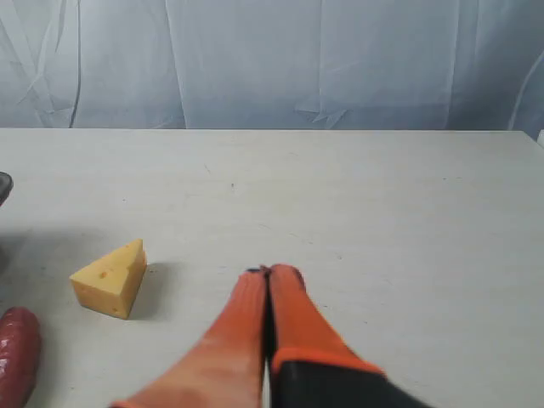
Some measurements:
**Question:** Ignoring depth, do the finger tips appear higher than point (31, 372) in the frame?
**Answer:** yes

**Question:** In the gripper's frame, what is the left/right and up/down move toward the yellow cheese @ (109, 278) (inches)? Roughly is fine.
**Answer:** left 5 inches, down 5 inches

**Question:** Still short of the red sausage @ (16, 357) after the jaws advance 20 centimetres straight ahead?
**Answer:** no

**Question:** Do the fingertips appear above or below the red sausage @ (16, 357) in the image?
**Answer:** above

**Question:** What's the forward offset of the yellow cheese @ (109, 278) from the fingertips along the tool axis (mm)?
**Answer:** about 203 millimetres

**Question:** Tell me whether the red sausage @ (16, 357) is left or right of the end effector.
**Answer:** left

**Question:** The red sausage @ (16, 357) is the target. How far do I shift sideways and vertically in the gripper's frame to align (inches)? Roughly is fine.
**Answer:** left 7 inches, down 6 inches

